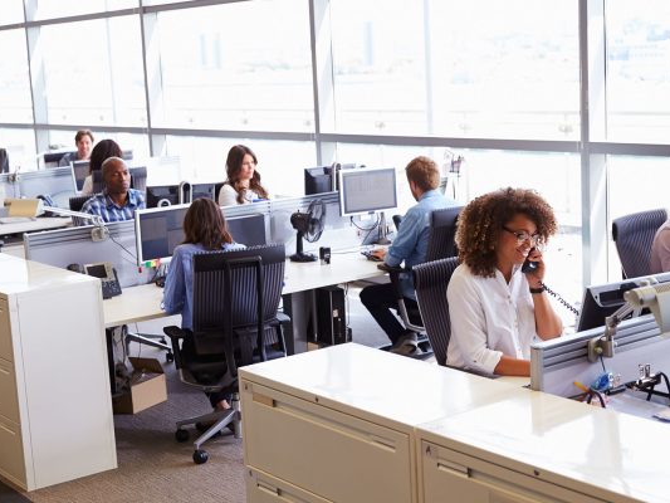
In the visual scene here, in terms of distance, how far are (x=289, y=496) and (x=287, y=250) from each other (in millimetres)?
3494

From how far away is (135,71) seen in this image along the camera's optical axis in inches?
449

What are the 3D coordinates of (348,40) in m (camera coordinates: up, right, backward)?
(1.74, 0.11, -8.59)

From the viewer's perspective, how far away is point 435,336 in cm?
372

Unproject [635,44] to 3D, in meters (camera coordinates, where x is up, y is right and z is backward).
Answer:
(1.24, 1.80, -6.26)

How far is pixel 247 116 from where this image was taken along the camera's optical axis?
10.5 m

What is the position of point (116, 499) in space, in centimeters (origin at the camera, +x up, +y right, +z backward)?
(-102, -90, -429)

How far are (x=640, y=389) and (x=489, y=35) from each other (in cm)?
560

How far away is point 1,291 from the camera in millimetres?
4323

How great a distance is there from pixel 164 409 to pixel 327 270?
1.18 metres

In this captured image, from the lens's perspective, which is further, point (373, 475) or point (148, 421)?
point (148, 421)

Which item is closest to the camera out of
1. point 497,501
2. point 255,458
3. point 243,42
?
point 497,501

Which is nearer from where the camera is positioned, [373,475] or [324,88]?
[373,475]

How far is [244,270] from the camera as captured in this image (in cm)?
454

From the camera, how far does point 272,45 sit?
1000 centimetres

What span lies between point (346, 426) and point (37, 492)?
92.1 inches

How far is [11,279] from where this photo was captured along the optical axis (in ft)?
14.8

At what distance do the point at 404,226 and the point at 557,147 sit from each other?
1373 mm

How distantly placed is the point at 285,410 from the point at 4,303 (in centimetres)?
199

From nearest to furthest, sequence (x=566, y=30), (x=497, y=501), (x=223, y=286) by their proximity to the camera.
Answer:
1. (x=497, y=501)
2. (x=223, y=286)
3. (x=566, y=30)

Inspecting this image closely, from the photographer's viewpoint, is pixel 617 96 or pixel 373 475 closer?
pixel 373 475

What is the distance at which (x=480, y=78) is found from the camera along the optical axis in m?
8.39

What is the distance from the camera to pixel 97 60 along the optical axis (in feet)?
39.6
